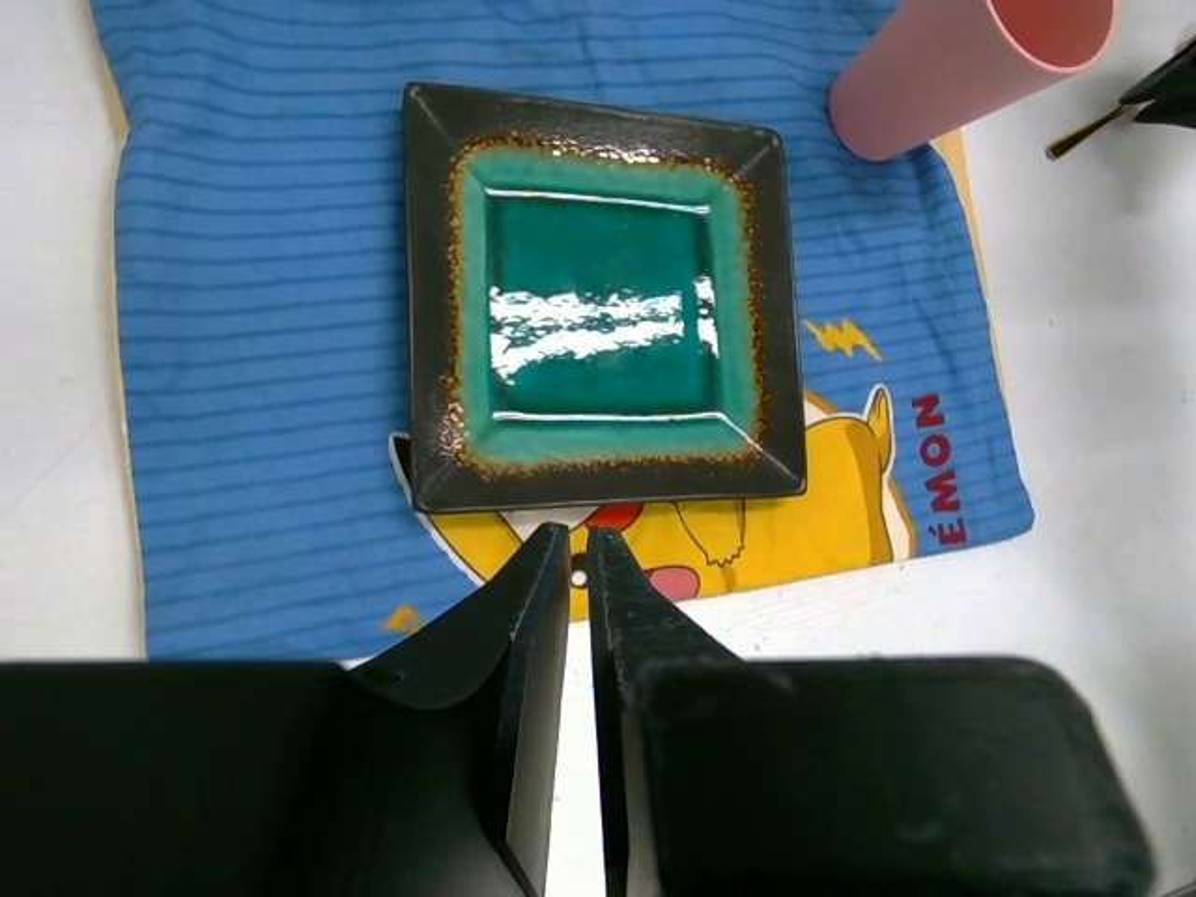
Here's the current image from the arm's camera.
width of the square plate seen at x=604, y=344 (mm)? 205
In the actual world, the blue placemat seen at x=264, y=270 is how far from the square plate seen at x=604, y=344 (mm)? 166
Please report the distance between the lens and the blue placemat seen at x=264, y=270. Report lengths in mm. 338
